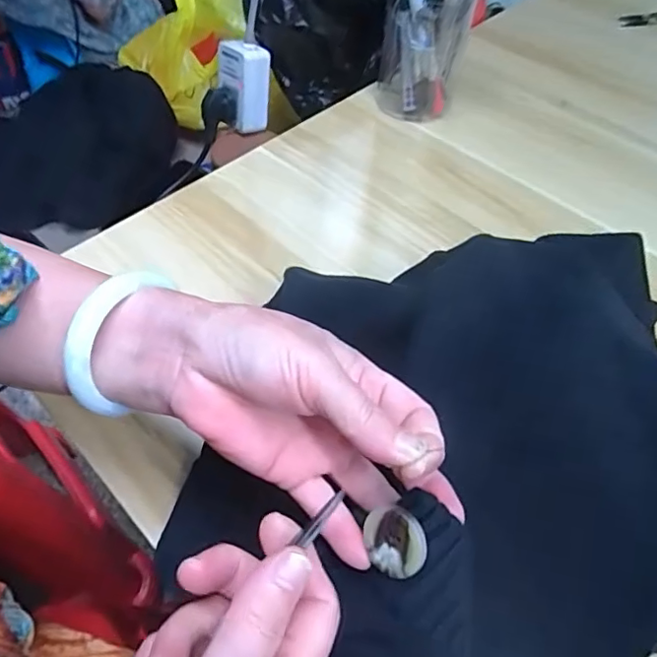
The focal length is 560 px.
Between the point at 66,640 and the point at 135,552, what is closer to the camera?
the point at 66,640

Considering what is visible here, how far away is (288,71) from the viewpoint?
62.7 cm

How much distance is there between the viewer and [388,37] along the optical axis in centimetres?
58.0

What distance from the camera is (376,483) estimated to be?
0.247 metres

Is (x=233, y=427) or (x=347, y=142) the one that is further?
(x=347, y=142)

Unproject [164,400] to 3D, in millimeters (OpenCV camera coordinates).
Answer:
(-69, 30, 230)

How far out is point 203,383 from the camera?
0.219 metres

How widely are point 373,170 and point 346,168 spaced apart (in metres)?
0.027

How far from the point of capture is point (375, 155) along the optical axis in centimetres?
56.8

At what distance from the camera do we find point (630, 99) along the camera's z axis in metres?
0.641

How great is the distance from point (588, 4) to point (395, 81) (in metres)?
0.344

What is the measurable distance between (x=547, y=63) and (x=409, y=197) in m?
0.310

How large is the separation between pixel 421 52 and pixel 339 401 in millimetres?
453

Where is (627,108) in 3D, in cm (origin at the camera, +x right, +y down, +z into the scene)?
(33.0, -24.3, 62.9)

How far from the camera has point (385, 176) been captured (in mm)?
545

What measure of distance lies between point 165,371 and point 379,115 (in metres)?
0.474

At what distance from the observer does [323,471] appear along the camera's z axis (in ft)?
0.794

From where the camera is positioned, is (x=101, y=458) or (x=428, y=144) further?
(x=428, y=144)

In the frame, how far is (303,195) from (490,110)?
0.809 feet

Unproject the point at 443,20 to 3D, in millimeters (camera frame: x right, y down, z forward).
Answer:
(109, -293, 531)

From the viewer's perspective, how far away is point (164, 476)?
35.8cm

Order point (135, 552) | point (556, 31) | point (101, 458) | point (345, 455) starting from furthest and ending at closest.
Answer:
point (135, 552)
point (556, 31)
point (101, 458)
point (345, 455)

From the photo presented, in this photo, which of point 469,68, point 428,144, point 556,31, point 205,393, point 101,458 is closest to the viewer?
point 205,393
